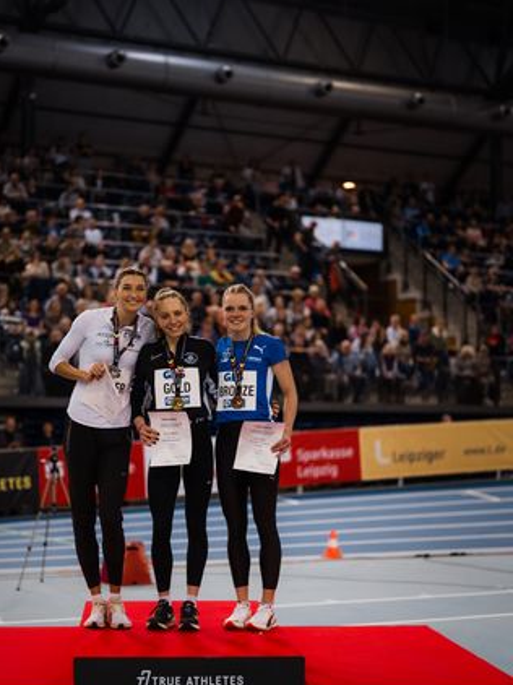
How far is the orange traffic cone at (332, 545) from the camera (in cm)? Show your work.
Edge pixels: (332, 529), (332, 560)
Real size ~ 36.3 cm
Apparent size = 560 - 529 = 31 px
Focal length ~ 1020 px
Distance = focal length * real size / apparent size = 1020 * 36.3 / 31 = 1194.4 cm
